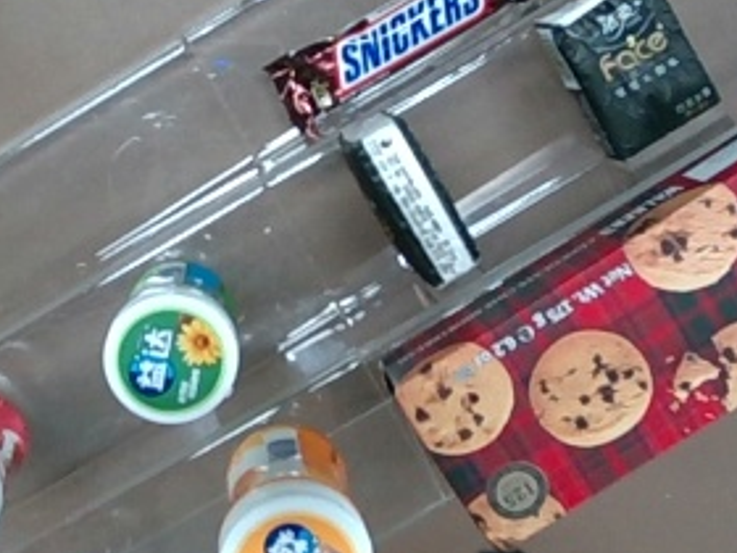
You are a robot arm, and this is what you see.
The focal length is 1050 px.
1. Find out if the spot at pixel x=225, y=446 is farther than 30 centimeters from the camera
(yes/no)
Yes
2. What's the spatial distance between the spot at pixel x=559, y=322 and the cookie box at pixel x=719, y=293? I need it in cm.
6.1 centimeters
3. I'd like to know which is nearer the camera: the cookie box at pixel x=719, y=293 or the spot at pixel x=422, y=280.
The cookie box at pixel x=719, y=293
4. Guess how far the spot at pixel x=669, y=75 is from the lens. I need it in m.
0.468 meters
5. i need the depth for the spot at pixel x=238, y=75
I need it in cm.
55.5 centimeters
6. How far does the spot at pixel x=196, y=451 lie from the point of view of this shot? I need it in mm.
509 millimeters
